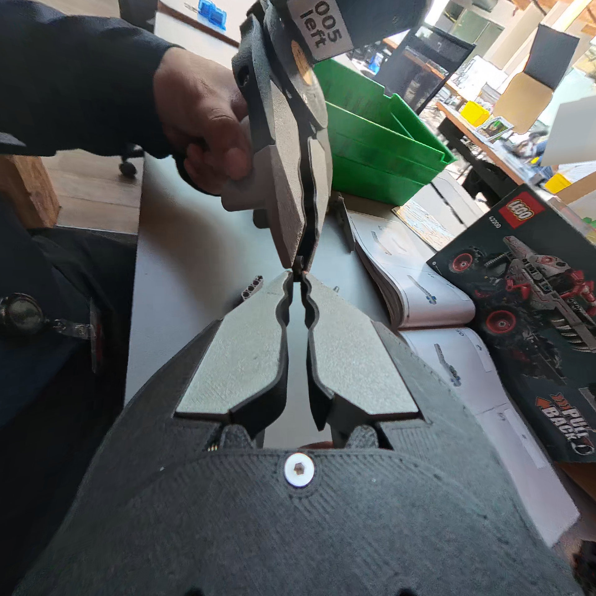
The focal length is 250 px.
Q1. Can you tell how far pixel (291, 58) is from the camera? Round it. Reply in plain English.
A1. Measured from the camera, pixel (291, 58) is 16 cm away.

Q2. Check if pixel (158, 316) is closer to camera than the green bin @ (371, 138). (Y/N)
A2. Y

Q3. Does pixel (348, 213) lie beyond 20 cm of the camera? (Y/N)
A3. Y

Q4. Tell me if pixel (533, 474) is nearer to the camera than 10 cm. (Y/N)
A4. N

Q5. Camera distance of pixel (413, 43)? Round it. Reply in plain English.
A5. The z-distance from the camera to pixel (413, 43) is 134 cm.

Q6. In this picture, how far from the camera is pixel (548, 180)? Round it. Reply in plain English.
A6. The camera sees pixel (548, 180) at a depth of 150 cm.

